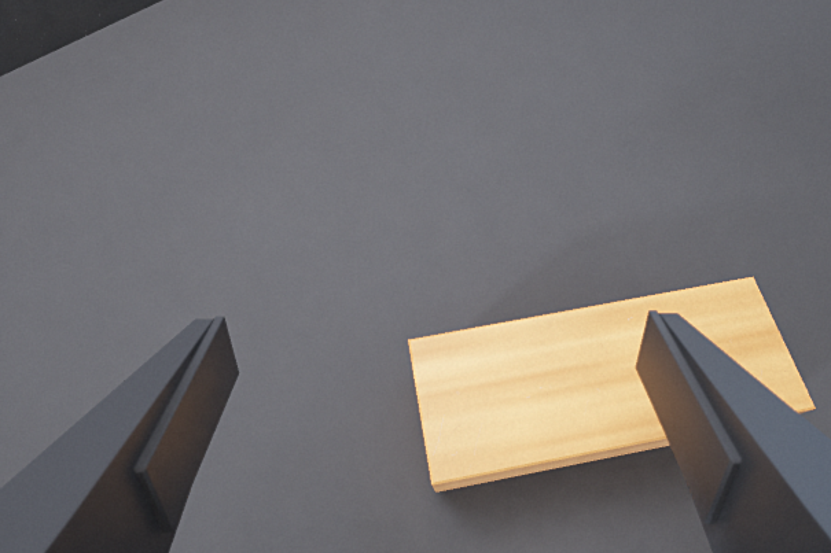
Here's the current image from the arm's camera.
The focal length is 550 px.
### the block or pixel (234, 196) closer to fingers
It would be the block.

